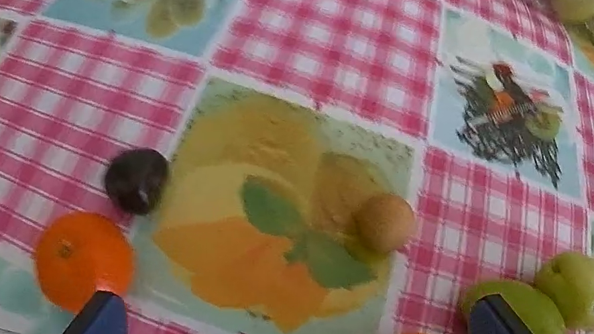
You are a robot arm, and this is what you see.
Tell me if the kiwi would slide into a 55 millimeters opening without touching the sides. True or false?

True.

